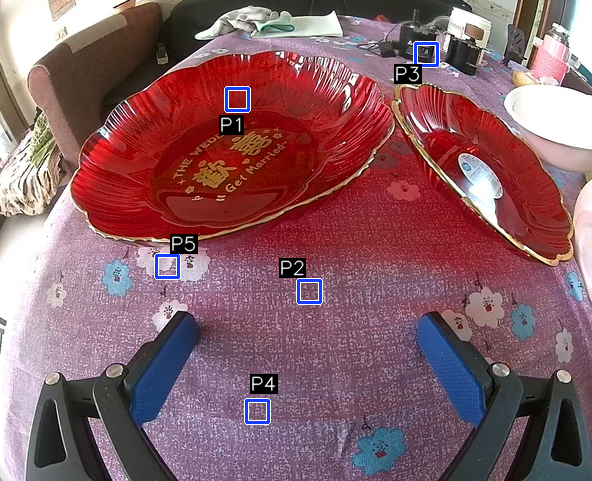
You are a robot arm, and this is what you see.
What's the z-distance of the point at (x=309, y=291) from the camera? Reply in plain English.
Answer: The distance between the lens and the point at (x=309, y=291) is 12.1 cm.
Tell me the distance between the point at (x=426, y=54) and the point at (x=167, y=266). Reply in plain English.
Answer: The distance of the point at (x=426, y=54) from the point at (x=167, y=266) is about 43.2 cm.
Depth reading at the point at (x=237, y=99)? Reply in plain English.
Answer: The distance between the camera and the point at (x=237, y=99) comes out to 19.6 cm.
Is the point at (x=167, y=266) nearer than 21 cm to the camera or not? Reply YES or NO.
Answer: YES
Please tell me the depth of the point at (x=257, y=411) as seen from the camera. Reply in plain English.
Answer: The depth of the point at (x=257, y=411) is 9.1 cm.
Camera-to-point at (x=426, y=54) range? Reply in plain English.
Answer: From the lens, the point at (x=426, y=54) is about 28.8 cm away.
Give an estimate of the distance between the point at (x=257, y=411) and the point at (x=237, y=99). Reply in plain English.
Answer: The Euclidean distance from the point at (x=257, y=411) to the point at (x=237, y=99) measures 22.0 cm.
